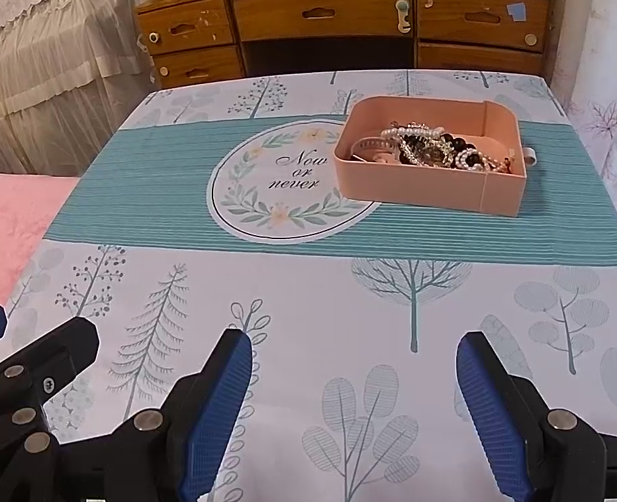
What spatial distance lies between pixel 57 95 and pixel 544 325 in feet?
5.262

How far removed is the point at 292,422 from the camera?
26.3 cm

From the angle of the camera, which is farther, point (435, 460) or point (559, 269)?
point (559, 269)

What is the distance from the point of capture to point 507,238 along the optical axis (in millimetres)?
332

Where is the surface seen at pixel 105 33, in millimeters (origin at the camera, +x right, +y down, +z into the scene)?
(-687, -697, 1079)

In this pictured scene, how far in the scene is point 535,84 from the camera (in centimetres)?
50.4

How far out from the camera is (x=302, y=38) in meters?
1.031

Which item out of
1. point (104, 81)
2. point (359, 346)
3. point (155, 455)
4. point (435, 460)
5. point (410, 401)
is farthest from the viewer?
point (104, 81)

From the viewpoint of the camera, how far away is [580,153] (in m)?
0.390

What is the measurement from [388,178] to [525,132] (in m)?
0.215

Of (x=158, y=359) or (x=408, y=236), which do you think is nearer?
(x=158, y=359)

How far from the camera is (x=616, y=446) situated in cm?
6.0

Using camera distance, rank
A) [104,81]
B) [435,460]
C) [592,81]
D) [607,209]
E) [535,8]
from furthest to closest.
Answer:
[104,81] → [535,8] → [592,81] → [607,209] → [435,460]

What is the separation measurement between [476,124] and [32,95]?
1606mm

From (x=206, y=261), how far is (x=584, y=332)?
13.09 inches

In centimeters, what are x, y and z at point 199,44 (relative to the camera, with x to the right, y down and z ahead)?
(-34.2, -61.4, 108.3)

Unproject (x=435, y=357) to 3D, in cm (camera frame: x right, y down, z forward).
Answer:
(9.0, 7.7, 27.5)

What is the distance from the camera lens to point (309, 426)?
0.260m

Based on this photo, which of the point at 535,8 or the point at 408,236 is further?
the point at 535,8

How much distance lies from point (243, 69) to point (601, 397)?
3.895 feet

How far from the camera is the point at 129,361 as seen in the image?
0.317 metres

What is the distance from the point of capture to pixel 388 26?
35.82 inches

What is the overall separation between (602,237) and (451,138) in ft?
0.625
